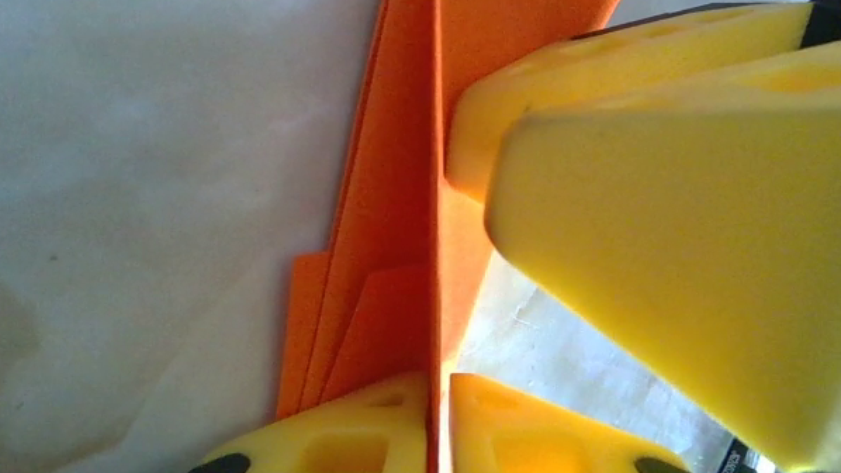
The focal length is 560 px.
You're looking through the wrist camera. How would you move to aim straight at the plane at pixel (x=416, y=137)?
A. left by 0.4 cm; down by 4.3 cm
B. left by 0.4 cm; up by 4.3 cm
B.
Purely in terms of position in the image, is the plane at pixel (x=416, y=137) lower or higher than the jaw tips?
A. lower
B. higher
B.
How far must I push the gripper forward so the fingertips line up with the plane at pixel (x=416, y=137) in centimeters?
1.0 cm
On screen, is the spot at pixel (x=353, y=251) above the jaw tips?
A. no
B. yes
B.
